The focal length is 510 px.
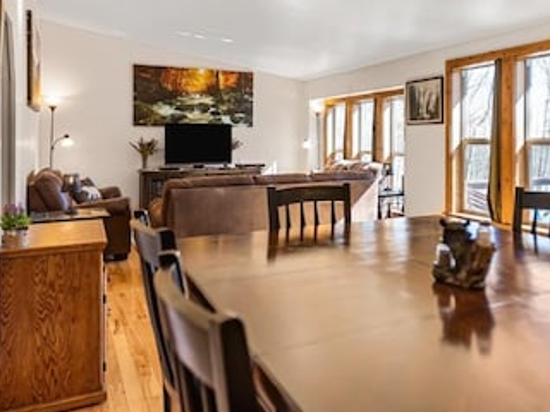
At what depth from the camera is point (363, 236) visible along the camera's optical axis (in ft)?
6.97

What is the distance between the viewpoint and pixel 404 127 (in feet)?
19.8

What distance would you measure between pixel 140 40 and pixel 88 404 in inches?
241

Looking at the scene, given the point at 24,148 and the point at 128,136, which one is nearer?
the point at 24,148

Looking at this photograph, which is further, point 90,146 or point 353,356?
point 90,146

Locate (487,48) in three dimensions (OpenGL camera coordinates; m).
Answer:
(2.10, 1.55, -4.69)

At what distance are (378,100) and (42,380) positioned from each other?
5.62 meters

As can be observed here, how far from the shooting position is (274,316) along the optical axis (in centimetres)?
119

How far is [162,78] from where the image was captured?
26.1ft

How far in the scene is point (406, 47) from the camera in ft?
18.2

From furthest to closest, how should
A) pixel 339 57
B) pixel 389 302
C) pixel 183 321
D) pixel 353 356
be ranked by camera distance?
pixel 339 57, pixel 389 302, pixel 353 356, pixel 183 321

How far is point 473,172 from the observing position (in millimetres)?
5230

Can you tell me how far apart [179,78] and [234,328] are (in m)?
7.87

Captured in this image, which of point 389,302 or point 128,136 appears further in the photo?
point 128,136

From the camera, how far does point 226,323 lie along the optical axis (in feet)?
2.01

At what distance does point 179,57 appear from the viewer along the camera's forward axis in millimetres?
8043

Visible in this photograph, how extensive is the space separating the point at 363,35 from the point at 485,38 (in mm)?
1298

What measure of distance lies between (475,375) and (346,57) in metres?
6.18

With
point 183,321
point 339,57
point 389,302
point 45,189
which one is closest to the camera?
point 183,321

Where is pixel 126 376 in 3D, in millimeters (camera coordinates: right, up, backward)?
(-722, -854, -2858)

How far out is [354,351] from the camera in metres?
0.97

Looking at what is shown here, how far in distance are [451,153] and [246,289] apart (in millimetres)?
4468

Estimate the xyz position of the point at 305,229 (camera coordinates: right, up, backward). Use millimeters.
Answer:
(145, -99, -2293)
